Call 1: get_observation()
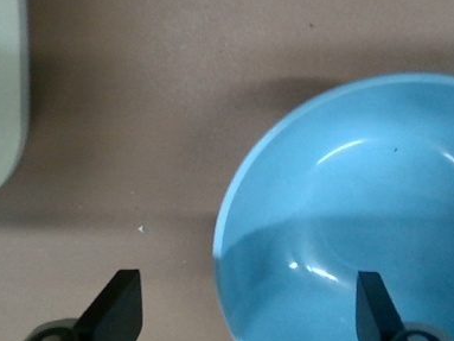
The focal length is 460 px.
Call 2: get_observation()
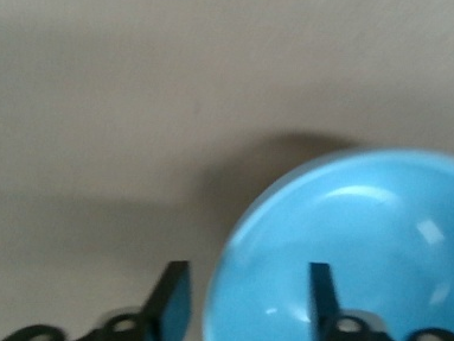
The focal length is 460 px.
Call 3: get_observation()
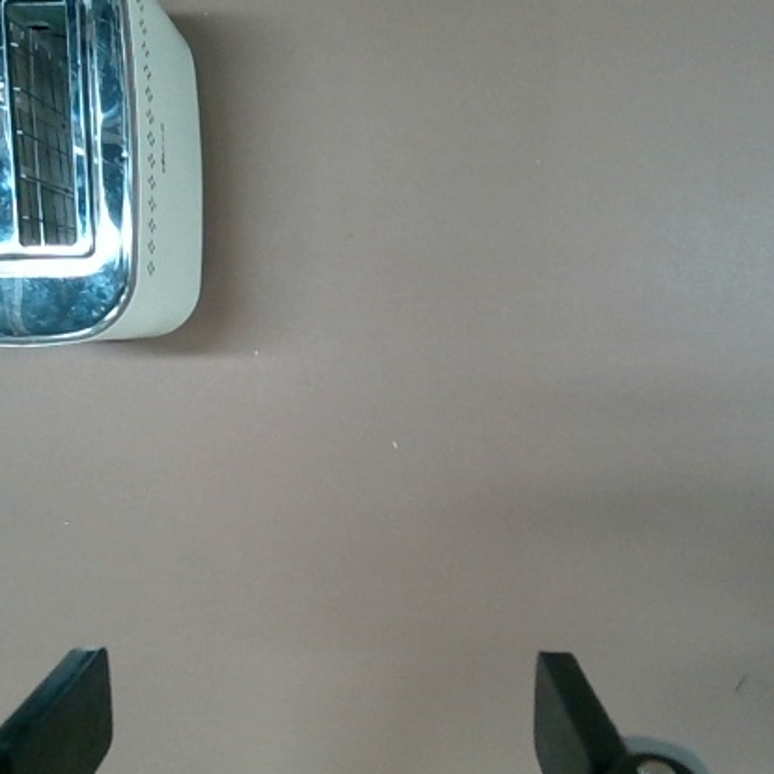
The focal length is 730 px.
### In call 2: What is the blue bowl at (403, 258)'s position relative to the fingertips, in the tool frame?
6.8 cm right, 0.2 cm up and 4.3 cm forward, relative to the hand.

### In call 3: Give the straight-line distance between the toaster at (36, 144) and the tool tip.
Around 41.6 cm, I'd say.

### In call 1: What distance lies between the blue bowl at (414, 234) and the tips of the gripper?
About 8.5 cm from the blue bowl at (414, 234).

